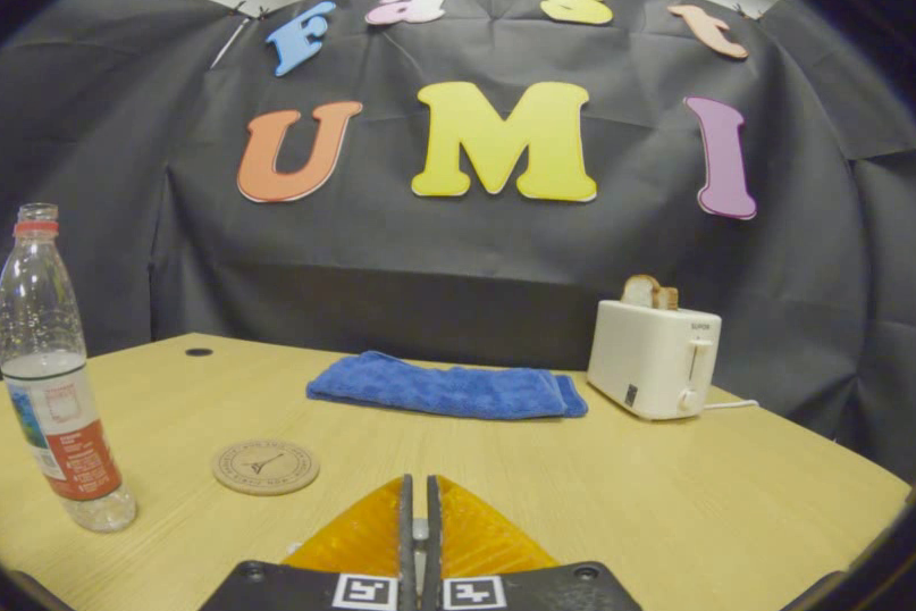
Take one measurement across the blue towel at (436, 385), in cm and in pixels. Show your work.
Real size ~ 37.6 cm
Endpoints: (322, 373), (585, 402)
Size in pixels = sqrt((585 - 322)**2 + (402 - 373)**2) = 265 px
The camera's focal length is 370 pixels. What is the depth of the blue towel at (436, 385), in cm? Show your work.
Depth = focal length * real size / size in pixels = 370 * 37.6 / 265 = 52.5 cm
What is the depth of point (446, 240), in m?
0.72
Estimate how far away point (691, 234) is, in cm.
56.1
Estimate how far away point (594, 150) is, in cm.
59.0
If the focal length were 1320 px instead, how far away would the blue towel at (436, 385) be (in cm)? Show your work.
Depth = focal length * real size / size in pixels = 1320 * 37.6 / 265 = 187.3 cm
